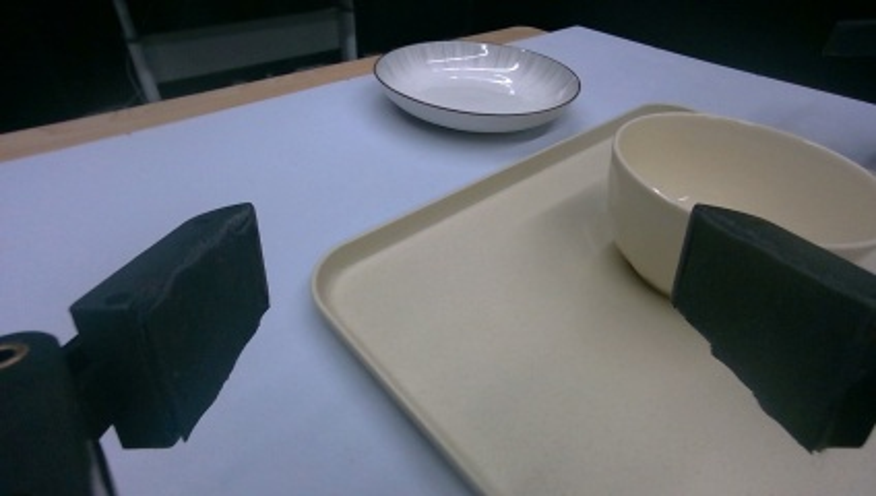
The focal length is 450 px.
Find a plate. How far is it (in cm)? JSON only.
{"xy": [478, 85], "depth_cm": 44.3}
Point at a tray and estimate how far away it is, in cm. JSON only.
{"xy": [496, 342], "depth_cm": 20.8}
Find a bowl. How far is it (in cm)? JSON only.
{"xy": [744, 174], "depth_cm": 26.4}
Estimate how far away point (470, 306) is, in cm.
22.3
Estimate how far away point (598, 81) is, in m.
0.487
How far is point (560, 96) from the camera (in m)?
0.395
